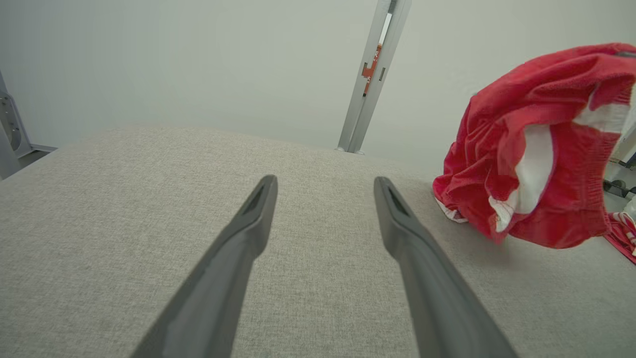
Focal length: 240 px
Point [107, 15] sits 56 centimeters from the camera.
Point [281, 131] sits 74 centimeters from the camera.
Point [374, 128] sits 75 centimeters from the camera.
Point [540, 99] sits 18 centimeters from the camera.
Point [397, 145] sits 78 centimeters from the camera.
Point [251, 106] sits 69 centimeters from the camera.
